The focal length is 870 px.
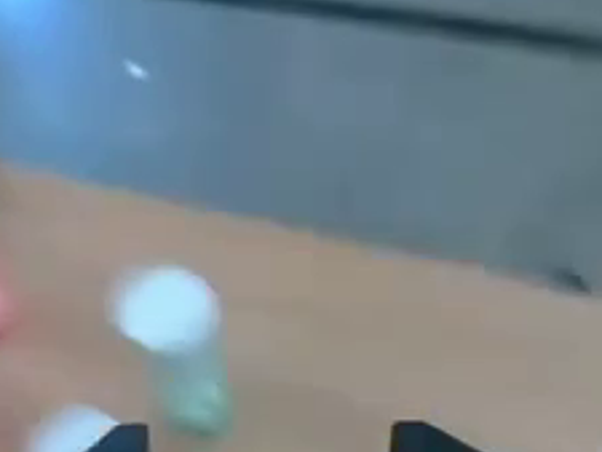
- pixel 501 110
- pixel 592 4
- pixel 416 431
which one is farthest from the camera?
pixel 592 4

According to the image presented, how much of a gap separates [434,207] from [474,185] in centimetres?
8.8

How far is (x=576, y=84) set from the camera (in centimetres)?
178.7

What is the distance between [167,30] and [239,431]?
1811 mm

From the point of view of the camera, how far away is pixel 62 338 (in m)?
0.30

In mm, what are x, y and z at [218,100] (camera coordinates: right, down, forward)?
(-177, -259, 1834)

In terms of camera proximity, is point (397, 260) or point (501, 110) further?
point (501, 110)

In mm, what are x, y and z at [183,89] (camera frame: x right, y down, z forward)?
(-253, -287, 1862)

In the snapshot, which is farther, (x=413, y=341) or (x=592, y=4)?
(x=592, y=4)

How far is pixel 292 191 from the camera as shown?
1.65m

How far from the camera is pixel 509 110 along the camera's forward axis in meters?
1.75

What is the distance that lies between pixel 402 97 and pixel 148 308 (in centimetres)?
160.8

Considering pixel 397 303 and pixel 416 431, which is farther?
pixel 397 303

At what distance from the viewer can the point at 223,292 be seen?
1.020ft

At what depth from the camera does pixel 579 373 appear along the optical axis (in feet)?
0.93

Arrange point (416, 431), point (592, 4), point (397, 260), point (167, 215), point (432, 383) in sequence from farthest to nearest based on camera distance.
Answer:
point (592, 4), point (167, 215), point (397, 260), point (432, 383), point (416, 431)

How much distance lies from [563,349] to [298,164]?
1420 mm

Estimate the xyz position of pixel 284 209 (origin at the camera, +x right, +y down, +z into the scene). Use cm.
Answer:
(-3.3, -2.7, 162.4)

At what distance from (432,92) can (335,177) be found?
0.954 ft

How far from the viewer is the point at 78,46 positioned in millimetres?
1984

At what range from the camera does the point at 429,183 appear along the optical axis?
1646mm

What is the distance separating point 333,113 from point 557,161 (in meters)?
0.43

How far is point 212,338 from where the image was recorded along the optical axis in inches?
9.44
